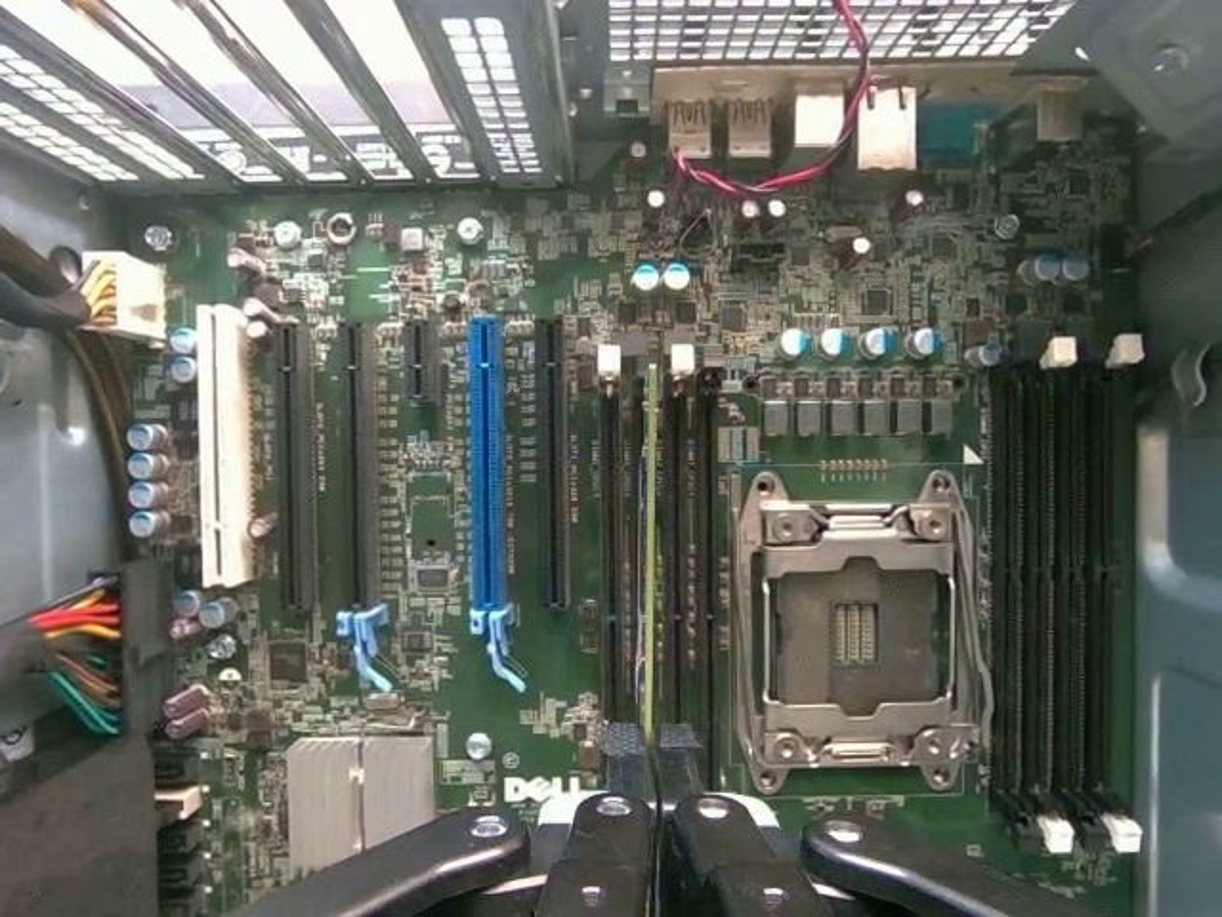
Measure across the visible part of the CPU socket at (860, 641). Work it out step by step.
Real size ≈ 8.4 cm
Endpoints: (859, 506), (862, 767)
Size in pixels = √((862 − 859)² + (767 − 506)²) = 261 px
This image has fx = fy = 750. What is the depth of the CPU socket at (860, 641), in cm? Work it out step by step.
Depth = focal length × real size ÷ size in pixels = 750 × 8.4 ÷ 261 = 24.1 cm
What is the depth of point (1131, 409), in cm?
24.3
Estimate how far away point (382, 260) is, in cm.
24.3
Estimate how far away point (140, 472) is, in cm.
23.6
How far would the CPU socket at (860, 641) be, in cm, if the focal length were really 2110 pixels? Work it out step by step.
Depth = focal length × real size ÷ size in pixels = 2110 × 8.4 ÷ 261 = 67.9 cm
